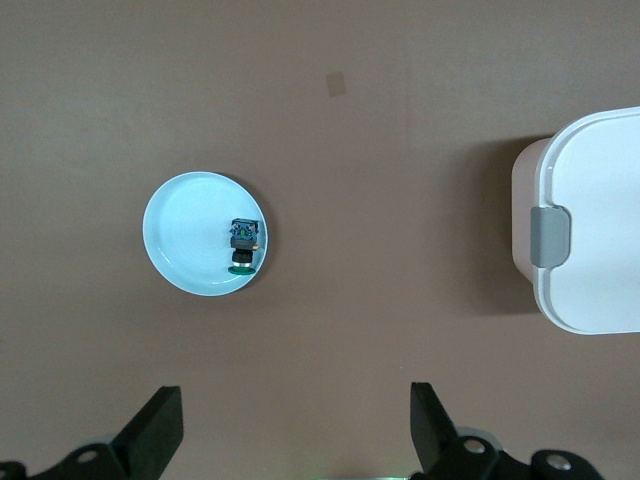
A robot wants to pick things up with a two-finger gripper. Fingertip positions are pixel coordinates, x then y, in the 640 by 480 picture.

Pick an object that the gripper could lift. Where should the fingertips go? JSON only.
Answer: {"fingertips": [[222, 233], [281, 234]]}

